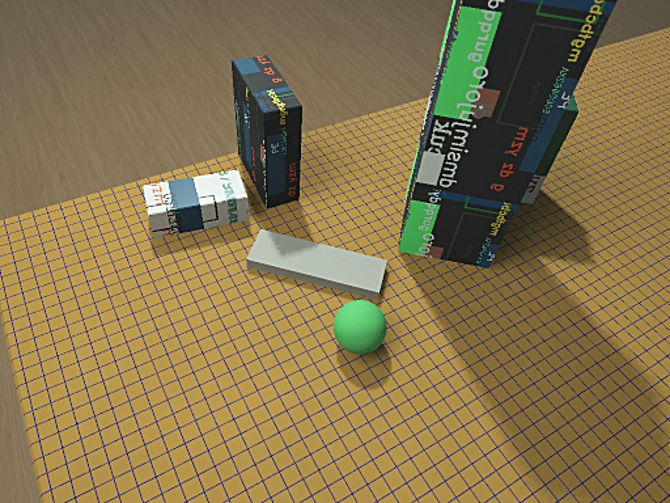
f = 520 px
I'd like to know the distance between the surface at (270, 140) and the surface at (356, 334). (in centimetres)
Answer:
15.4
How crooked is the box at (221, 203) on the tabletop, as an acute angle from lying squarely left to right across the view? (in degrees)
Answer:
19
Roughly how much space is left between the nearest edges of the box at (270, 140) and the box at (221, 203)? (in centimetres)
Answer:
1.4
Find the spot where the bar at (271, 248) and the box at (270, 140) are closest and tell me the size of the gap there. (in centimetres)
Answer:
3.0
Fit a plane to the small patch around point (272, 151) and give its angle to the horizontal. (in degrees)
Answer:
90
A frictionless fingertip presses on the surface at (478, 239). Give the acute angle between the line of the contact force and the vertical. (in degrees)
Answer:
90
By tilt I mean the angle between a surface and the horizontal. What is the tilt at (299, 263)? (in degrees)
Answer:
1
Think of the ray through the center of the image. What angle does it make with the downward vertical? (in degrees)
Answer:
41
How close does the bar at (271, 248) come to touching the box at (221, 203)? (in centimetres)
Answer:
2.0
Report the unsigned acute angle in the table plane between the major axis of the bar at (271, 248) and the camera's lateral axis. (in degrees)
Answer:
14
